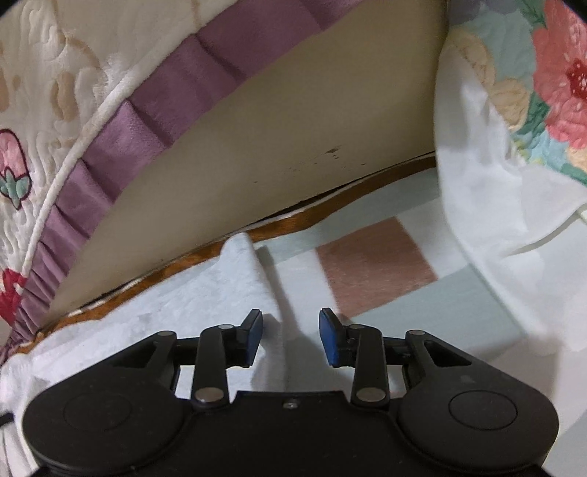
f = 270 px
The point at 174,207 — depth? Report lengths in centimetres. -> 20.9 cm
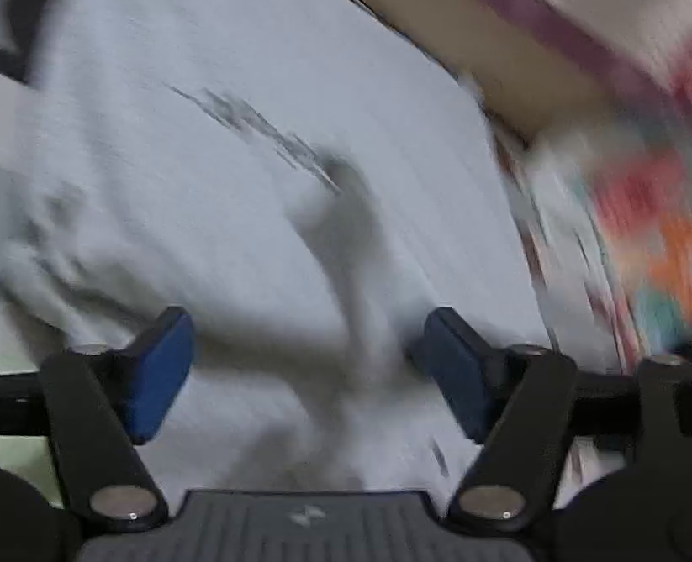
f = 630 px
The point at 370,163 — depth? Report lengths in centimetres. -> 51.1 cm
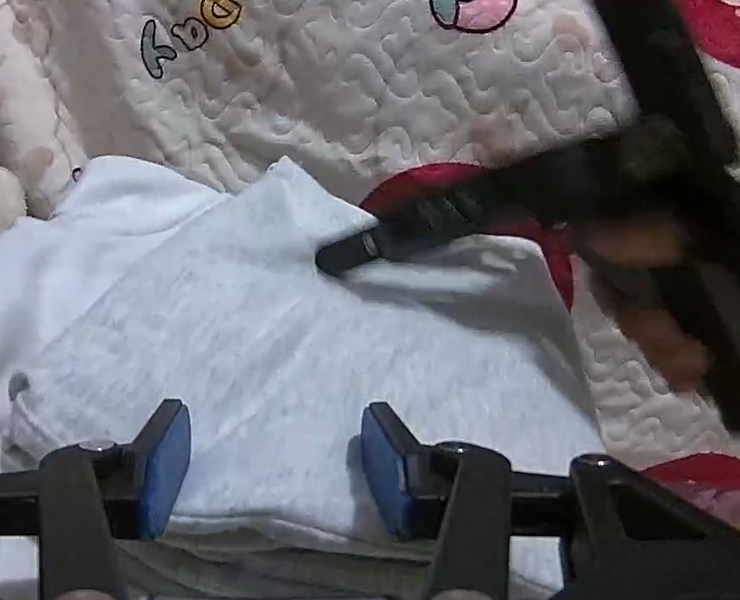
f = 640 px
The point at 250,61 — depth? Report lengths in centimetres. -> 50.9 cm
